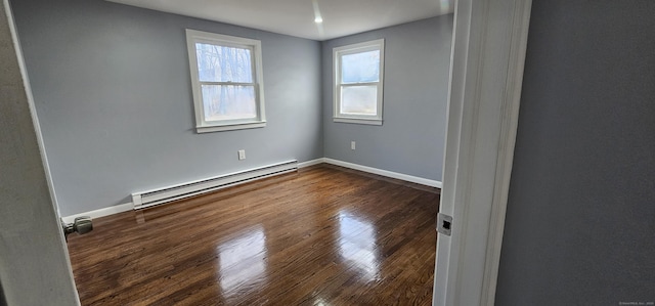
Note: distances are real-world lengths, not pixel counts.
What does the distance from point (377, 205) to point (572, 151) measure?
2.63m

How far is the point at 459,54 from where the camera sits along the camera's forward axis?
2.07ft

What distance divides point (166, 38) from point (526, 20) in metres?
3.46

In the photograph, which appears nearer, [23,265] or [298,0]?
[23,265]

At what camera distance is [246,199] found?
3322mm

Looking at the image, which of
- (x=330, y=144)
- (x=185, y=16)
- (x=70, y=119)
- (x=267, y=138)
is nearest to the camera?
(x=70, y=119)

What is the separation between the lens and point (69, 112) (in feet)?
8.45

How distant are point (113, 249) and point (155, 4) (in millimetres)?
2333

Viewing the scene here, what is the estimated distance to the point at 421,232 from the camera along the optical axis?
2.46 m

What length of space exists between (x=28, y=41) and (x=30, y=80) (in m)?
0.32

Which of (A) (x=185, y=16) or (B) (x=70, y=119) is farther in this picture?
(A) (x=185, y=16)

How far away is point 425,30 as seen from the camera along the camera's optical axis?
342 centimetres

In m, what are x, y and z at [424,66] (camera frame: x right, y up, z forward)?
(1.23, 1.11, 3.52)

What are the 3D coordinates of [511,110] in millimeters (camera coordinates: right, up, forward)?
(388, 91, 582)

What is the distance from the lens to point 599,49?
491 millimetres

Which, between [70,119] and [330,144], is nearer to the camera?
[70,119]

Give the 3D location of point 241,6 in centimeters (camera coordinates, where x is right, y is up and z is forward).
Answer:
(-89, 150, 283)

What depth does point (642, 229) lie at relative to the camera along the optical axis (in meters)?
0.47

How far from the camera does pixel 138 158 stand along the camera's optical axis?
119 inches

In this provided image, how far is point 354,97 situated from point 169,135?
2.68 meters

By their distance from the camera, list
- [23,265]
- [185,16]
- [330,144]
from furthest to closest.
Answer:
[330,144]
[185,16]
[23,265]

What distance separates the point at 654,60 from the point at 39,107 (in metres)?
3.65

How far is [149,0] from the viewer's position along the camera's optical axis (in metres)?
2.65
